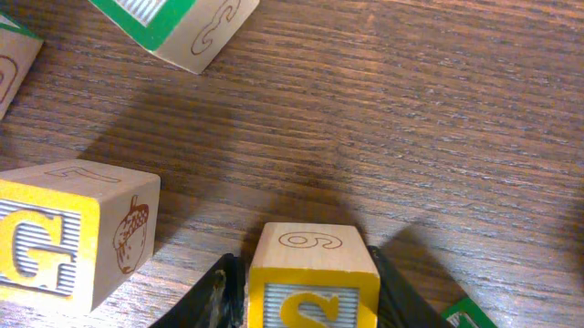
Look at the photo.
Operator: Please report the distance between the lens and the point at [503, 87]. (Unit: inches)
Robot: 3.6 inches
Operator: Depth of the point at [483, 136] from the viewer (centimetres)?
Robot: 9.4 centimetres
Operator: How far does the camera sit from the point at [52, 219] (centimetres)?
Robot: 7.0 centimetres
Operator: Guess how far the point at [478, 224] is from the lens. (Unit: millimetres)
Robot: 98 millimetres
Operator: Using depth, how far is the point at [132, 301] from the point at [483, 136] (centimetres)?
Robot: 13.3 centimetres
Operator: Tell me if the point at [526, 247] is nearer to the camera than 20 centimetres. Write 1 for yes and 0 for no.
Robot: 1
